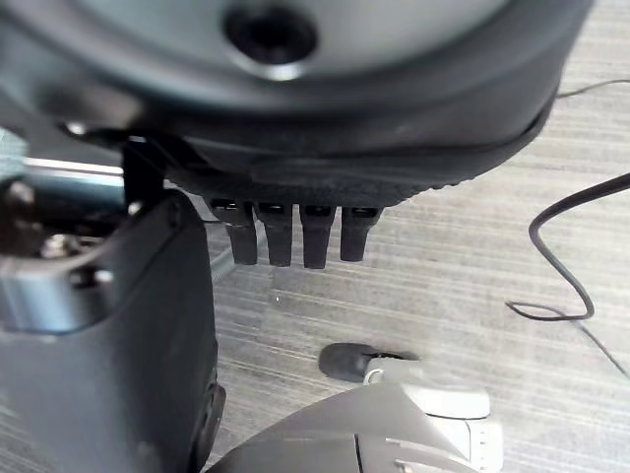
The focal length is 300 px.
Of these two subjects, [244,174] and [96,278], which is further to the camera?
[244,174]

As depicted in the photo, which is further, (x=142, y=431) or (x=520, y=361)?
(x=520, y=361)

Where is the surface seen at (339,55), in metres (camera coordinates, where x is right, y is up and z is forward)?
(0.004, 0.029, 0.044)

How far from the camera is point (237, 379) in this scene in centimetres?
65.3

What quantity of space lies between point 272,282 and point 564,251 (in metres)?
0.585

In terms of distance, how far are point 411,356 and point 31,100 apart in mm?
632

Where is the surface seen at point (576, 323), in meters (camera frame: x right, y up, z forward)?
(0.481, -0.138, 0.537)

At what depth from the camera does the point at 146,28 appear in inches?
1.52

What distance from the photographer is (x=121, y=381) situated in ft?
0.183

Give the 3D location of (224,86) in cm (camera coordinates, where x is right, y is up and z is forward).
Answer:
(-1.4, 2.5, 4.5)

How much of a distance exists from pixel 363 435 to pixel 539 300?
1.943 feet

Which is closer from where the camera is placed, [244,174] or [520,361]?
[244,174]

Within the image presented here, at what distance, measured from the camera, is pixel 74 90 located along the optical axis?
4.3 cm

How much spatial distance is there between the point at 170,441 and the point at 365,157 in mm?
83

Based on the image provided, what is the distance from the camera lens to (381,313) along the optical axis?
60.6cm

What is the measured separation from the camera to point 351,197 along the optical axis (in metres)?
0.085

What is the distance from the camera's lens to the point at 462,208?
1.997 feet

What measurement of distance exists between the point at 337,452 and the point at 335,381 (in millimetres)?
535

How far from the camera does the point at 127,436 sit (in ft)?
0.201

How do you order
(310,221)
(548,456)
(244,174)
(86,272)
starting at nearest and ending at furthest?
(86,272) < (244,174) < (310,221) < (548,456)

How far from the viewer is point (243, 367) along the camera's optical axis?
65.5 cm

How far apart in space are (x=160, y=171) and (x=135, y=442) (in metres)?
0.058

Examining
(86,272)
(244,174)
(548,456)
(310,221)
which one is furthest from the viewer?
(548,456)
